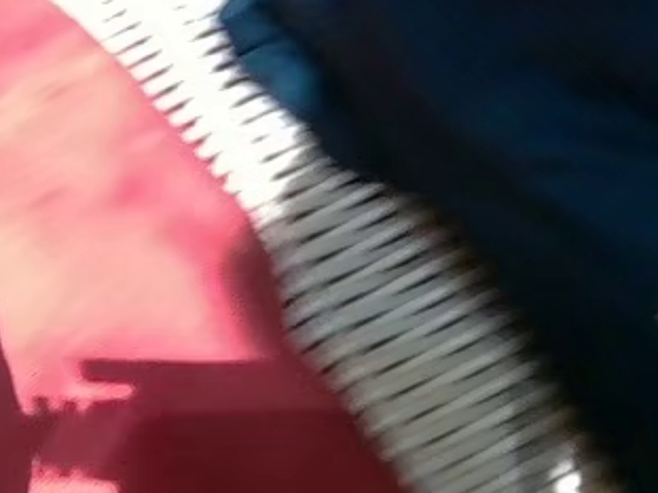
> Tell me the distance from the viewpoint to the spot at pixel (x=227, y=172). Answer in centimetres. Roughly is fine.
~18 cm.
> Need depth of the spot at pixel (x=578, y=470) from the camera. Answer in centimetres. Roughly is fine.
~16 cm.
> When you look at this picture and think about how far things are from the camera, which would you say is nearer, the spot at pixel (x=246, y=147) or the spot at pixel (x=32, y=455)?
The spot at pixel (x=32, y=455).
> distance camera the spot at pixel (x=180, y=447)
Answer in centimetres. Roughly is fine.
~12 cm.
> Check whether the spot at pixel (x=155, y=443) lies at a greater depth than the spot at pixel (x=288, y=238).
No.
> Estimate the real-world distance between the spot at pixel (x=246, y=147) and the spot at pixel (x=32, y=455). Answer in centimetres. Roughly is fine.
~9 cm.
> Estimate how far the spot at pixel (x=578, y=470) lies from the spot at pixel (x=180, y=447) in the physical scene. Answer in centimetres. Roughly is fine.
~8 cm.
